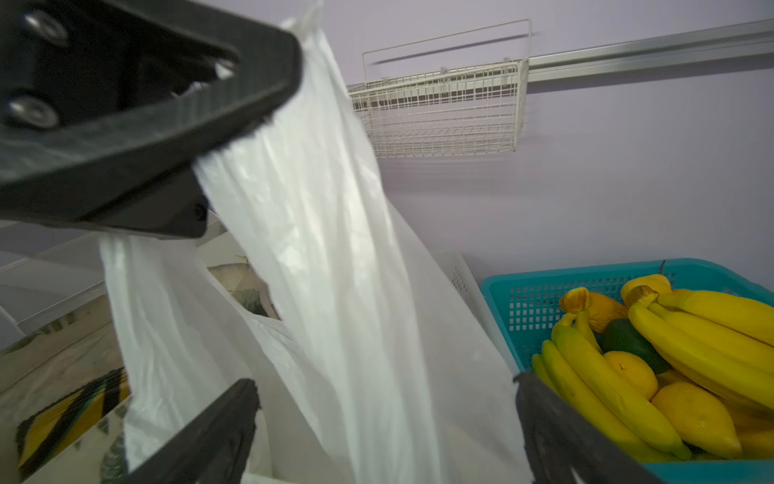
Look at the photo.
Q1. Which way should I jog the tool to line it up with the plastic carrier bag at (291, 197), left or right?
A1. Left, that's it.

